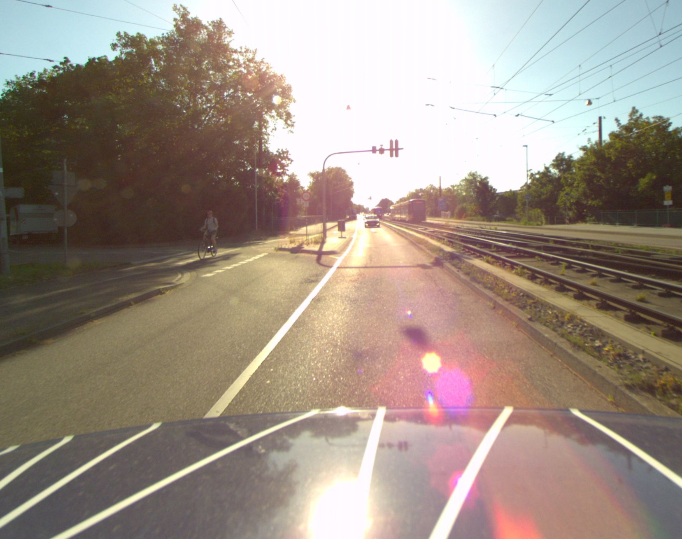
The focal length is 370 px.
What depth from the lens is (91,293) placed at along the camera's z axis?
30.3 feet

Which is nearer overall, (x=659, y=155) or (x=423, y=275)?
(x=423, y=275)

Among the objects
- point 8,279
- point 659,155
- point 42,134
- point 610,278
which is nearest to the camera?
point 610,278

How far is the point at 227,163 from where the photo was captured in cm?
3394

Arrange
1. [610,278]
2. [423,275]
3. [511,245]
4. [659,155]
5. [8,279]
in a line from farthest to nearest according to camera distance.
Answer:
1. [659,155]
2. [511,245]
3. [8,279]
4. [423,275]
5. [610,278]

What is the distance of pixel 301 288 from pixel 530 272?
19.5ft

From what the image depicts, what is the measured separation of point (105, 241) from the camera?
1200 inches

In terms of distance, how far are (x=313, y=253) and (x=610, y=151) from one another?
93.9ft

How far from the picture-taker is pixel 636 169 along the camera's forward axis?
2683 cm

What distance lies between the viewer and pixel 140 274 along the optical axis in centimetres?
1258

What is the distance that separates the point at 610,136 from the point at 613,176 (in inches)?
356

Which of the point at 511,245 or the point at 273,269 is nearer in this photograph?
the point at 273,269

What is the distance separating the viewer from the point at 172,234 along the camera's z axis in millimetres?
31049

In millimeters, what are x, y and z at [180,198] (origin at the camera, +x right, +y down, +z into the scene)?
(-12065, -5561, 29730)

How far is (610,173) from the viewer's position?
1118 inches

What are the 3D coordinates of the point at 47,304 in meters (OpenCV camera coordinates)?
(-5.65, 0.61, 8.19)

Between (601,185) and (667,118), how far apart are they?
25.3ft

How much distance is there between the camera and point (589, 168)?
30551 mm

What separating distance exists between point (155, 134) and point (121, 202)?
589cm

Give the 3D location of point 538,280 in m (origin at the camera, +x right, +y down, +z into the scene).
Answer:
(4.24, 0.23, 7.64)

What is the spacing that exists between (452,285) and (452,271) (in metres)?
1.18

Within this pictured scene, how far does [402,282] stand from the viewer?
29.5 ft

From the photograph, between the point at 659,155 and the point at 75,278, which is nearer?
the point at 75,278
